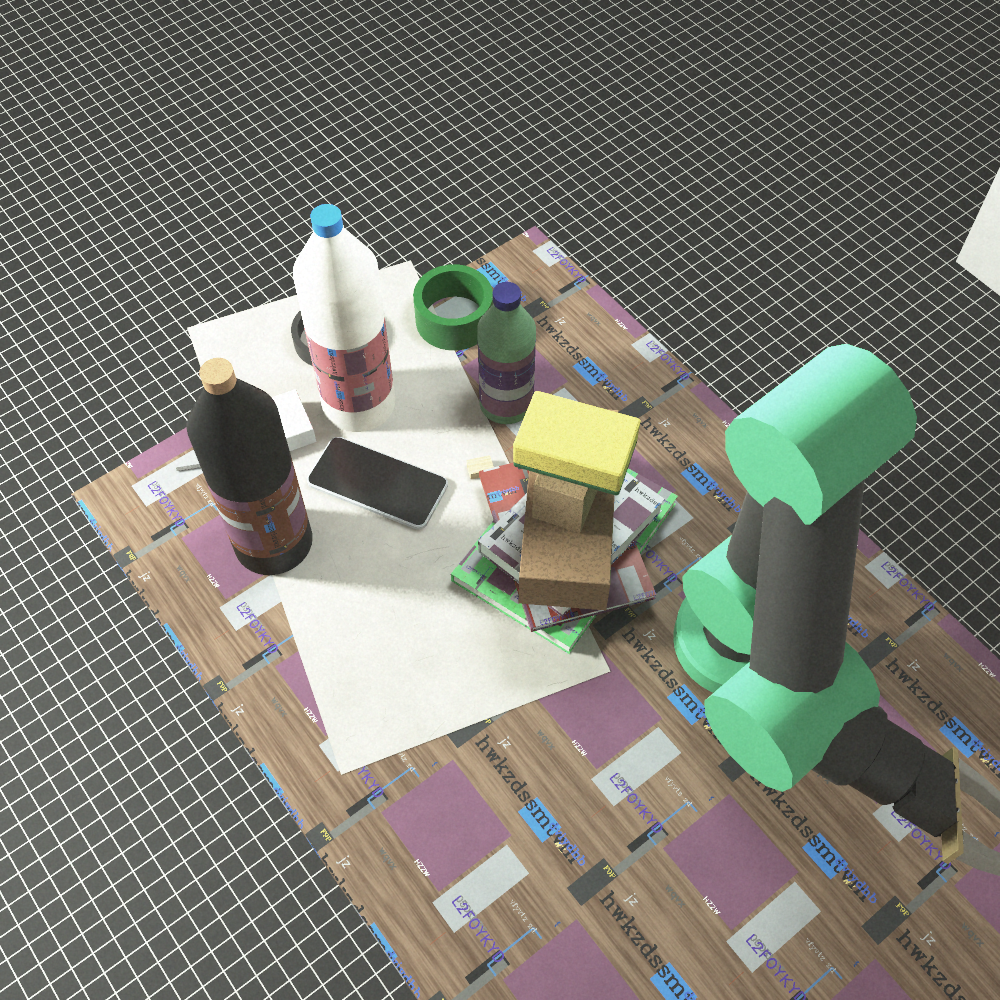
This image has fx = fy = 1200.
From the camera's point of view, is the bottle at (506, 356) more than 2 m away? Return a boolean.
False
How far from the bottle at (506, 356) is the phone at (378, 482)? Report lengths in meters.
About 0.2 m apart.
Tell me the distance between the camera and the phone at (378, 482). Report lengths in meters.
Roughly 1.4 m.
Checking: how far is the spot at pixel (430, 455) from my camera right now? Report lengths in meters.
Its depth is about 1.4 m.
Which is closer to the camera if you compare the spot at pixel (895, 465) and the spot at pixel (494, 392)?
Looks like the spot at pixel (494, 392).
